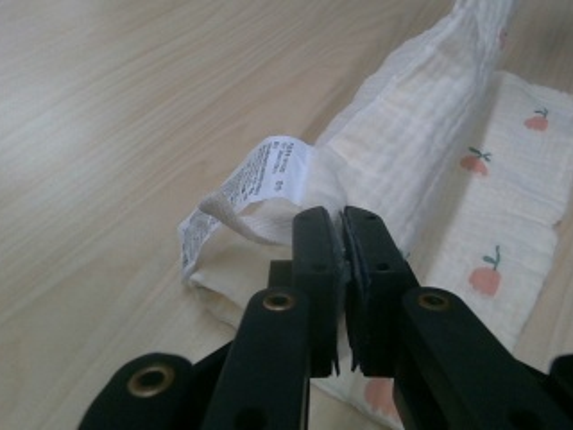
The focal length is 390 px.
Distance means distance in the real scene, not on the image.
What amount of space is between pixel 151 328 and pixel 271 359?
12.8 cm

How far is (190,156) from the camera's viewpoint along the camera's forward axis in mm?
233

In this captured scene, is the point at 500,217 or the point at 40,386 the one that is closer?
the point at 40,386

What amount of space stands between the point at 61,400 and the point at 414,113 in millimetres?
183

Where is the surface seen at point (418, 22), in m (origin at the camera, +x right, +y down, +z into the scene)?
(0.119, -0.174, 0.347)

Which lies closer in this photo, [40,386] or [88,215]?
[40,386]

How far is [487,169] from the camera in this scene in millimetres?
236

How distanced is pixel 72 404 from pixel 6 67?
0.807 feet

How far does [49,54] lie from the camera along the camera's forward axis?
29.0cm

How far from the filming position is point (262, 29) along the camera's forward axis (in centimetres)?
32.6

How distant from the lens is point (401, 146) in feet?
0.506

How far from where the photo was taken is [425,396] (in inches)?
2.53

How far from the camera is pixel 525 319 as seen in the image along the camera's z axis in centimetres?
17.8

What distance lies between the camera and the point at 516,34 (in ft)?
1.119

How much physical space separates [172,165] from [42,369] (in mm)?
119

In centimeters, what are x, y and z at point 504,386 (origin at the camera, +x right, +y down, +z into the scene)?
(2.9, 2.3, 5.0)

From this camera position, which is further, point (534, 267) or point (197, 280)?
point (534, 267)
